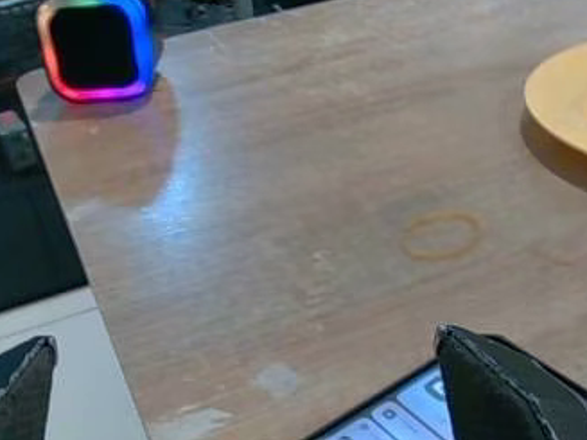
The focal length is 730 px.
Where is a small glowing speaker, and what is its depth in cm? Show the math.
Pixel: (99, 38)
Endpoints: (36, 21), (151, 3)
Apparent size = √((151 − 36)² + (21 − 3)²) = 116 px
True size ≈ 8.5 cm
Distance = focal length × true size / apparent size = 730 × 8.5 / 116 = 53.5 cm
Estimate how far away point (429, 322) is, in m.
0.31
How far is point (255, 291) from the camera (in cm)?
34.6
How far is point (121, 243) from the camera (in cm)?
39.7
